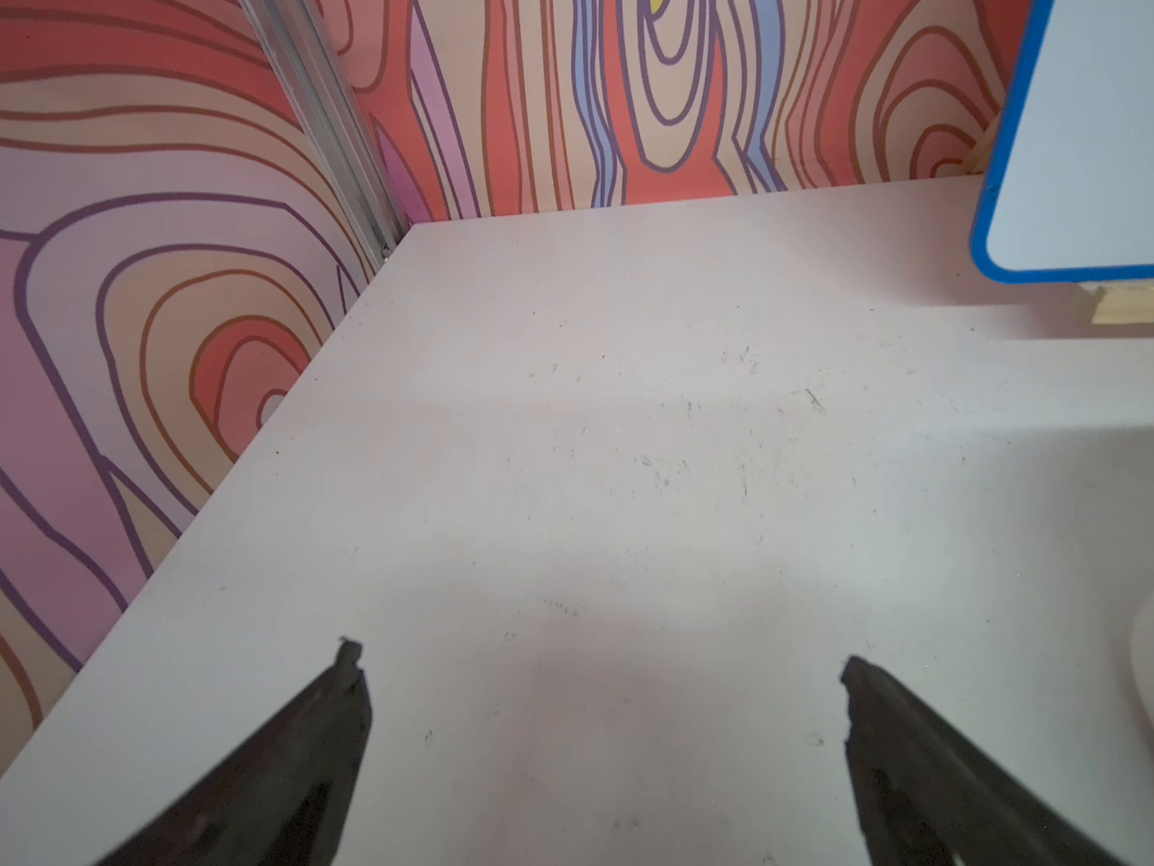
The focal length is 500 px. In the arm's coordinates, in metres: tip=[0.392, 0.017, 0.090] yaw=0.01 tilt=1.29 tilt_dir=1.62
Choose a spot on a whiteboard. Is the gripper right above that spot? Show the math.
Whiteboard: at (1151, 164)
Going straight down, the gripper lands at: (638, 797)
Error right in the picture ≈ 0.207 m
Error up in the picture ≈ 0.155 m
Picture right, in the arm's axes = (cos(yaw), sin(yaw)) = (cos(0.01), sin(0.01)) = (1.000, 0.010)
Picture up, in the arm's axes = (-sin(yaw), cos(yaw)) = (-0.010, 1.000)
Move = error right × picture right + error up × picture up = 0.207 × (1.000, 0.010) + 0.155 × (-0.010, 1.000) = (0.205, 0.157) m
Goal = tip + move = (0.392, 0.017) + (0.205, 0.157) = (0.597, 0.174) m
Distance to move = √(0.205² + 0.157²) = 0.258 m
Lined up (within 0.02 m)? 0.258 ≥ 0.02, so no
